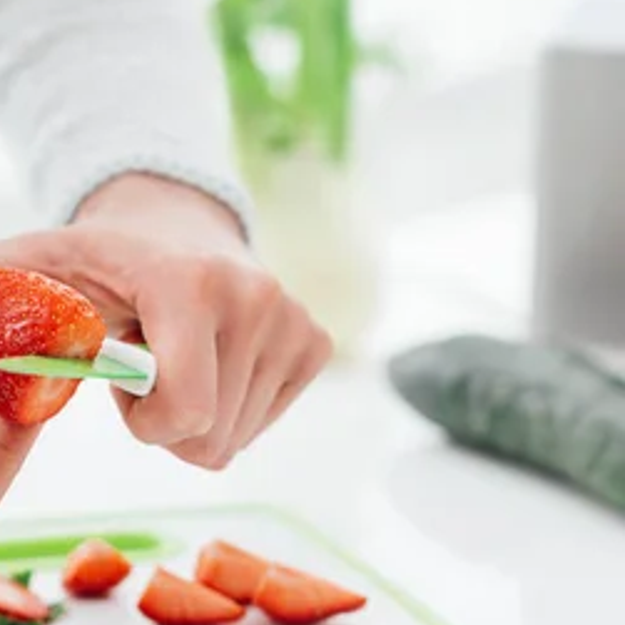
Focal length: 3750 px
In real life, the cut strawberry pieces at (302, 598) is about 3 cm long.
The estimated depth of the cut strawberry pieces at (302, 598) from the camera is 98 cm.
